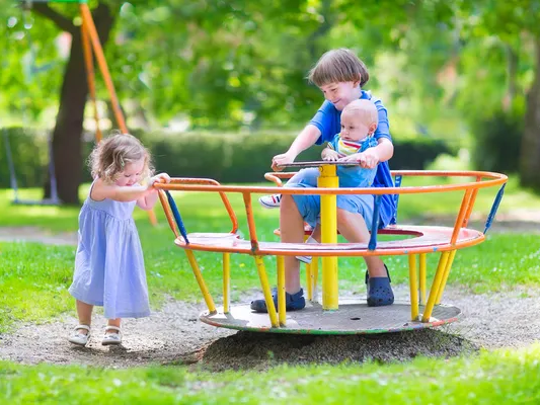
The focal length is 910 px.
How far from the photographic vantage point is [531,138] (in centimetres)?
1911

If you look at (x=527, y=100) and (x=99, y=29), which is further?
(x=527, y=100)

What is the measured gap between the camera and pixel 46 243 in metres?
10.3

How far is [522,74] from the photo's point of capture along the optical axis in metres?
24.9

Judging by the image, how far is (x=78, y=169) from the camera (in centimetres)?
1703

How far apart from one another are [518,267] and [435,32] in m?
13.4

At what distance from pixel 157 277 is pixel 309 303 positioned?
7.39 ft

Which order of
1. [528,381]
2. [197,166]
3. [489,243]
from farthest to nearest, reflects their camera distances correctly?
[197,166], [489,243], [528,381]

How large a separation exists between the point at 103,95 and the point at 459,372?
17733 mm

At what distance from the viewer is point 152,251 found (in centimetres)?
926

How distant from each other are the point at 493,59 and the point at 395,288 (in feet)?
47.3

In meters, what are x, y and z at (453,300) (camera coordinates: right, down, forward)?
(1.39, 0.74, 6.88)

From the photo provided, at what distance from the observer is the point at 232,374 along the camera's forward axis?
4414mm

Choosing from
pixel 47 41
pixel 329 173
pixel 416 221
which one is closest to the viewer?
pixel 329 173

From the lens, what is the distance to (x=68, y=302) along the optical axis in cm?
649

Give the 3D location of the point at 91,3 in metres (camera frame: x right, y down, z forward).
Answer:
(-3.43, -3.83, 17.51)

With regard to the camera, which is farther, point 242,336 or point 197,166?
point 197,166

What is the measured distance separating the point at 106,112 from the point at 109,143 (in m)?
20.6

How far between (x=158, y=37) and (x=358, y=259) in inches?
476

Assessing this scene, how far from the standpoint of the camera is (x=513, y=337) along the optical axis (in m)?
5.49

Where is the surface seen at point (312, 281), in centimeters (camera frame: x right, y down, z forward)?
(27, 51, 588)

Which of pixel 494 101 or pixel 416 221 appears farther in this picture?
pixel 494 101

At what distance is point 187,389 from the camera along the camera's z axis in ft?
12.9
